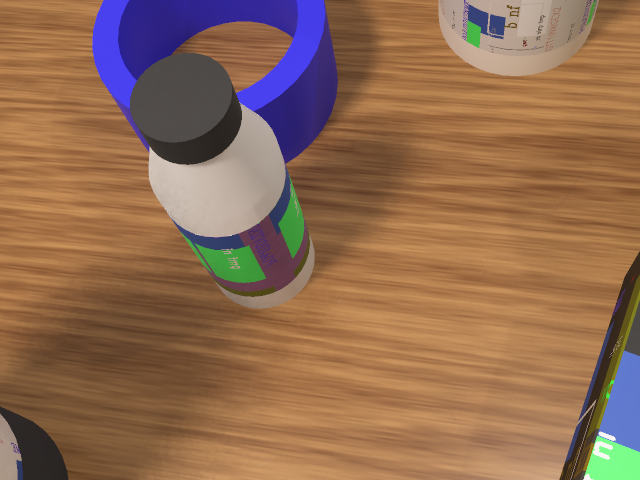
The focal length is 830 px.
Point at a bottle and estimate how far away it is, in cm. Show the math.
Pixel: (223, 180)
Endpoints: (170, 217), (277, 143)
Apparent size = √((277 − 170)² + (217 − 143)²) = 130 px
True size ≈ 4.2 cm
Distance from the camera = focal length × true size ÷ apparent size = 830 × 4.2 ÷ 130 = 26.8 cm
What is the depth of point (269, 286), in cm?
32.0
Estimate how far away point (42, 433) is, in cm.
32.5
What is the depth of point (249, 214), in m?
0.266
